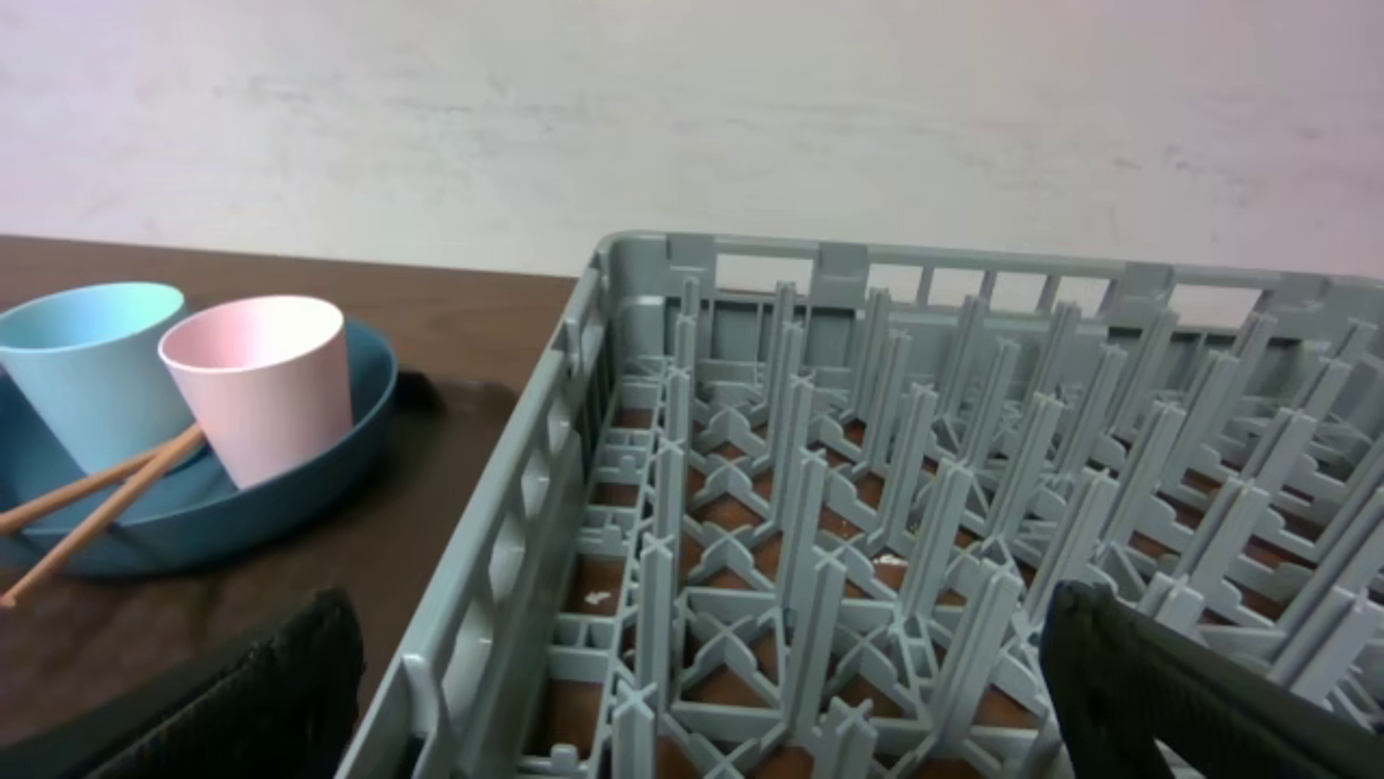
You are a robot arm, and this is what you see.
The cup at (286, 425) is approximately 73mm in width.
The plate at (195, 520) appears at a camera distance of 283mm.
